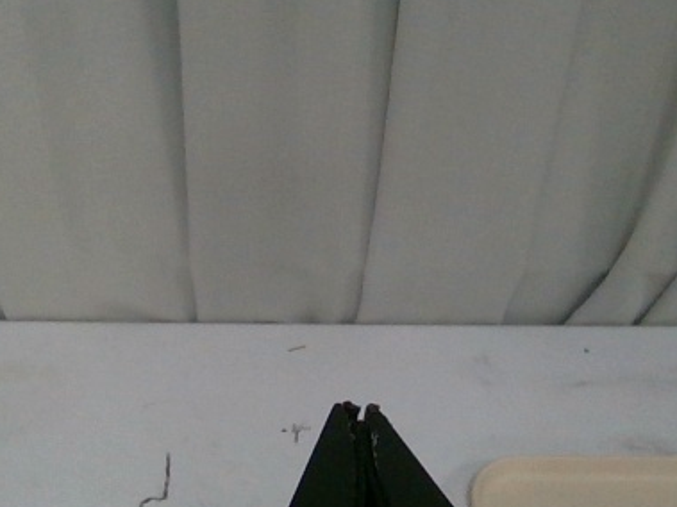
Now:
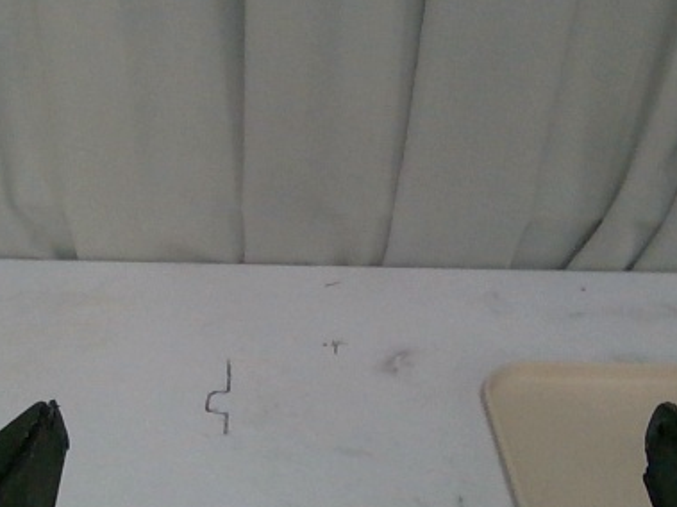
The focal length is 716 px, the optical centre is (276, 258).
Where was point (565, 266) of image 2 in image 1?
[565, 321]
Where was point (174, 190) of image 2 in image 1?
[108, 244]
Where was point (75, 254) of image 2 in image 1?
[2, 313]
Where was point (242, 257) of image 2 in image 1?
[194, 316]
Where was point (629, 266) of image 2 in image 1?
[639, 320]
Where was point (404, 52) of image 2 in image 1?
[373, 86]
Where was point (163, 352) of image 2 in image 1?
[92, 443]
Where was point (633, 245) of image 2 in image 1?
[643, 298]
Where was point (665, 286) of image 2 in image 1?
out of view
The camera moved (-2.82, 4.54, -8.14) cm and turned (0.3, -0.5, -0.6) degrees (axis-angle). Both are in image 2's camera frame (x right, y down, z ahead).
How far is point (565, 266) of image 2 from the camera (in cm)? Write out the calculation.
In image 1: (565, 321)
Lens distortion: small
Corrected for the turn = (565, 321) rotated by (-0.3, 0.5, 0.6) degrees = (572, 328)
Parallax in y = 328 - 266 = 62 px
Pixels from centre = 328 - 258 = 70 px
Depth = (focal length · move down - pixels from centre · move ahead) / parallax = (716 · 4.54 - 70 · (-8.14)) / 62 = (3250.64 - (-569.8)) / 62 = 3820.44 / 62 = 61.6 cm
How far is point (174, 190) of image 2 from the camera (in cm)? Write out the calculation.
In image 1: (108, 244)
Lens distortion: small
Corrected for the turn = (108, 244) rotated by (-0.3, 0.5, 0.6) degrees = (115, 246)
Parallax in x = 115 - 174 = -59 px
Pixels from centre = 115 - 276 = -161 px
Depth = (focal length · move right - pixels from centre · move ahead) / parallax = (716 · (-2.82) - (-161) · (-8.14)) / (-59) = (-2019.12 - 1310.54) / (-59) = -3329.66 / (-59) = 56.4 cm
